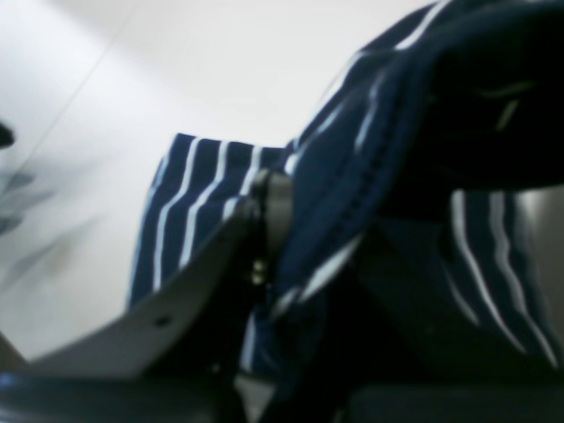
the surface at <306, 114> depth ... 26.4 cm.
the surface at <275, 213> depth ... 9.3 cm.
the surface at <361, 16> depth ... 27.6 cm.
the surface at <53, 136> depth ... 33.7 cm.
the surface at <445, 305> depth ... 6.3 cm.
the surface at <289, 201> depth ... 9.3 cm.
